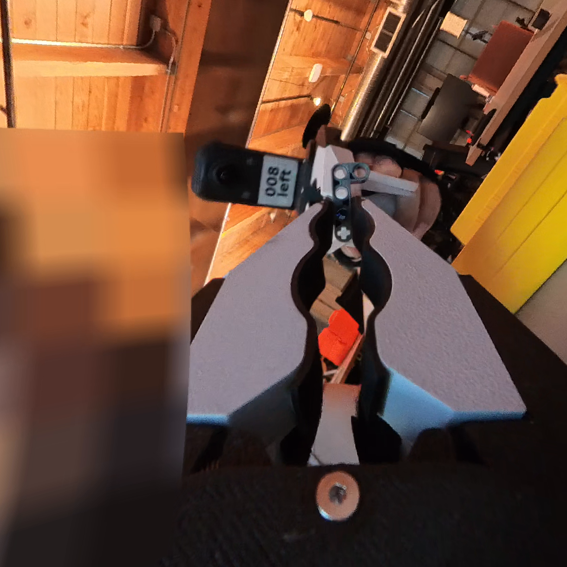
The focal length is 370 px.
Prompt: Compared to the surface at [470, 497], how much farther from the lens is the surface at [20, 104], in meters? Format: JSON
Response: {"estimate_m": 2.60}

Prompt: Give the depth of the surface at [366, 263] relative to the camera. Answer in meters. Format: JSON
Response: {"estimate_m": 0.10}

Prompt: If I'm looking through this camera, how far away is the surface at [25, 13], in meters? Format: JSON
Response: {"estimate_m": 2.35}

